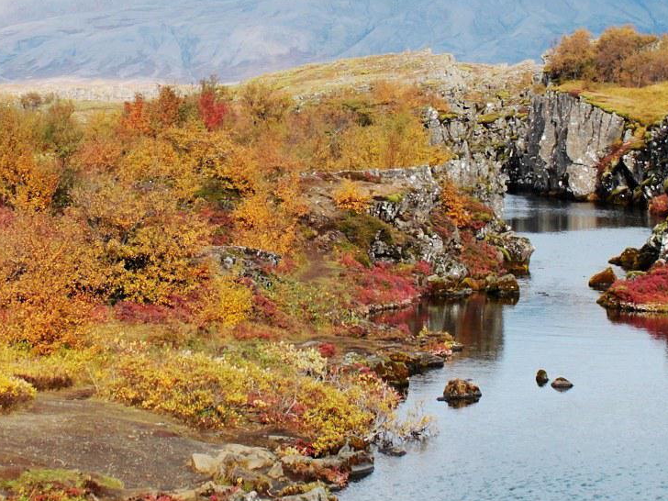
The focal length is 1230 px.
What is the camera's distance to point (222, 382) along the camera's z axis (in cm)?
5506

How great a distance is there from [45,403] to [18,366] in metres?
4.25

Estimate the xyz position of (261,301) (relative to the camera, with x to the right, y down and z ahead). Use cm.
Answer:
(-463, 324, 7807)

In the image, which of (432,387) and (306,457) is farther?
(432,387)

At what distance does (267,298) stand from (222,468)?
110 feet

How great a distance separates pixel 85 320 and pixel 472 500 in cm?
2360

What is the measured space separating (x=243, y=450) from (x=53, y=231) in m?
26.0

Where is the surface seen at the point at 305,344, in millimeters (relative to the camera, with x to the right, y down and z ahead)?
(-1781, 5608, 73450)

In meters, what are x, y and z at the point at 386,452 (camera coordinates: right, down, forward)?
(2.23, 8.75, 53.60)

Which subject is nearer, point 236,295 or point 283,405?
point 283,405

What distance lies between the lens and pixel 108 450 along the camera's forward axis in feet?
149

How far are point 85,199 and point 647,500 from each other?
134ft

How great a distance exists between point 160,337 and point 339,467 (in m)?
19.6

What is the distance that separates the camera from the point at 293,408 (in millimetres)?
55286

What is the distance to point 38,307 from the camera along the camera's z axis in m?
58.8

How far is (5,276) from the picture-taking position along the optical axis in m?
58.8

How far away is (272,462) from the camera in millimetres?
47390

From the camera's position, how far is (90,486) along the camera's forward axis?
4112cm

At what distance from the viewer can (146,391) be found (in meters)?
53.4

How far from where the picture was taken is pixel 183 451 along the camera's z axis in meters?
47.5

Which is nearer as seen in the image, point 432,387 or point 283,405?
point 283,405
